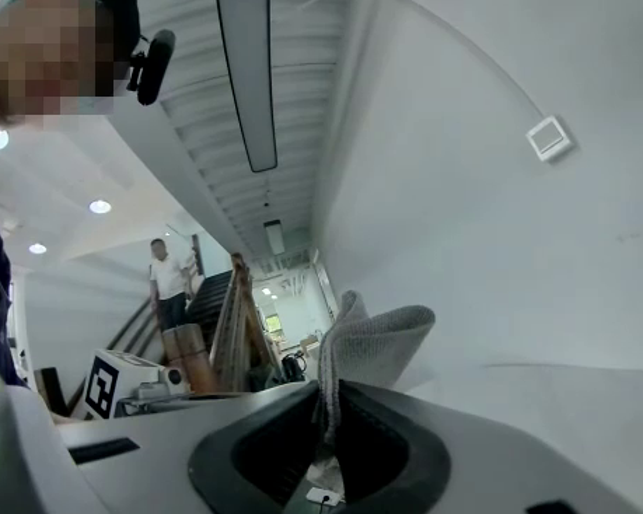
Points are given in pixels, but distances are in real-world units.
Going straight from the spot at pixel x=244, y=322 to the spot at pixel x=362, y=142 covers 2.43 m.
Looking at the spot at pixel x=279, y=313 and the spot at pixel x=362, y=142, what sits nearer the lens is the spot at pixel x=362, y=142.
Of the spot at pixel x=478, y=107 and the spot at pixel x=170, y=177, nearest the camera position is the spot at pixel x=478, y=107.
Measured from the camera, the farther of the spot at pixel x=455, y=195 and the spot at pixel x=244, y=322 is the spot at pixel x=244, y=322.
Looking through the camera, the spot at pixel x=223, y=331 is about 1.63 m away.
